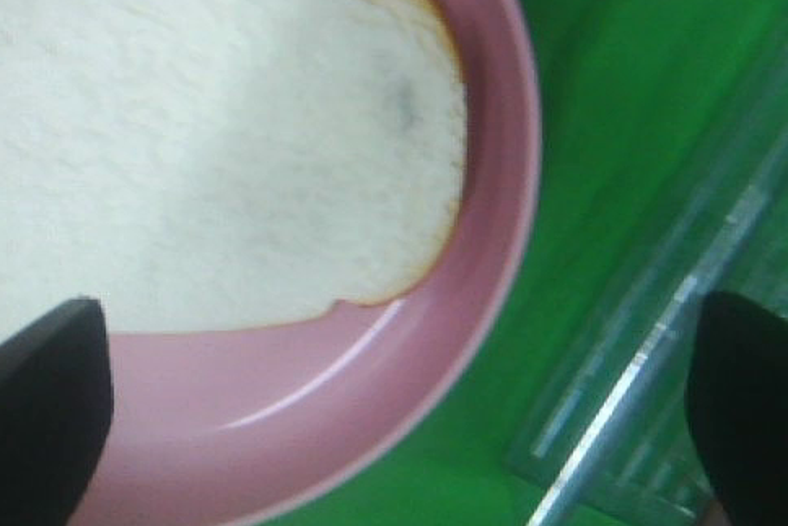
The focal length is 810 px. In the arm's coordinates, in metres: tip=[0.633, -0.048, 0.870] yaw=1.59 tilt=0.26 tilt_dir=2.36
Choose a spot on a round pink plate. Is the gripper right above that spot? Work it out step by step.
Round pink plate: at (236, 425)
Where the gripper would land: (322, 201)
Offset right in the image ≈ -0.023 m
Offset up in the image ≈ -0.071 m
Image right, in the arm's axes = (cos(yaw), sin(yaw)) = (cos(1.59), sin(1.59)) = (-0.019, 1.000)
Image up, in the arm's axes = (-sin(yaw), cos(yaw)) = (-1.000, -0.019)
Move = offset right * image right + offset up * image up = -0.023 * (-0.019, 1.000) + (-0.071) * (-1.000, -0.019) = (0.071, -0.022) m
New position = tip + move = (0.633, -0.048) + (0.071, -0.022) = (0.704, -0.070) m
Distance to move = sqrt(0.071^2 + (-0.022)^2) = 0.074 m
Lined up (within 0.02 m)? 0.074 >= 0.02, so no
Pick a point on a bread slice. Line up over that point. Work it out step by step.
Bread slice: at (204, 137)
Where the gripper would land: (322, 201)
Offset right in the image ≈ -0.030 m
Offset up in the image ≈ 0.018 m
Image right, in the arm's axes = (cos(yaw), sin(yaw)) = (cos(1.59), sin(1.59)) = (-0.019, 1.000)
Image up, in the arm's axes = (-sin(yaw), cos(yaw)) = (-1.000, -0.019)
Move = offset right * image right + offset up * image up = -0.030 * (-0.019, 1.000) + 0.018 * (-1.000, -0.019) = (-0.017, -0.030) m
New position = tip + move = (0.633, -0.048) + (-0.017, -0.030) = (0.616, -0.078) m
Distance to move = sqrt((-0.017)^2 + (-0.030)^2) = 0.034 m
Already lined up (within 0.02 m)? 0.034 >= 0.02, so no
